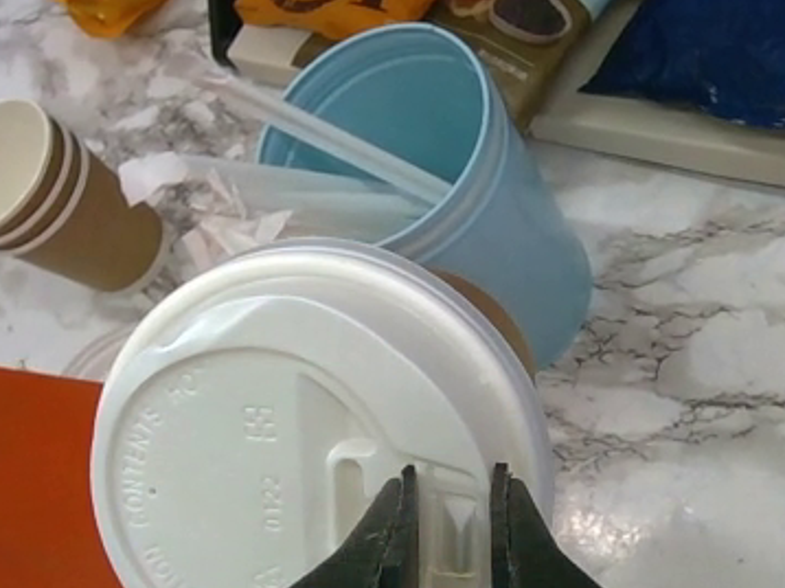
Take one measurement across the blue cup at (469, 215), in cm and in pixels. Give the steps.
Actual size ≈ 18.1 cm
Edge pixels: (356, 38), (560, 355)
Apparent size = √((560 − 356)² + (355 − 38)²) = 377 px
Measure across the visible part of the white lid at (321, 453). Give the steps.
Actual size ≈ 8.4 cm
Edge pixels: (96, 422), (550, 486)
Apparent size = √((550 − 96)² + (486 − 422)²) = 458 px
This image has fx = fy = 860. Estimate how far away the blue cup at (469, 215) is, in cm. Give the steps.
Distance from the camera = focal length × actual size ÷ apparent size = 860 × 18.1 ÷ 377 = 41.3 cm
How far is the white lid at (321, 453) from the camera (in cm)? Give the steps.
Distance from the camera = focal length × actual size ÷ apparent size = 860 × 8.4 ÷ 458 = 15.8 cm
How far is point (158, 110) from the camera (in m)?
0.63
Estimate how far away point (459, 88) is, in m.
0.37
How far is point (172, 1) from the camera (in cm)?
66.6
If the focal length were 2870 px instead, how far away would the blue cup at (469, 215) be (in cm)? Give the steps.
Distance from the camera = focal length × actual size ÷ apparent size = 2870 × 18.1 ÷ 377 = 137.8 cm
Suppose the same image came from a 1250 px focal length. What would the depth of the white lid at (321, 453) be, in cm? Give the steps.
Distance from the camera = focal length × actual size ÷ apparent size = 1250 × 8.4 ÷ 458 = 22.9 cm
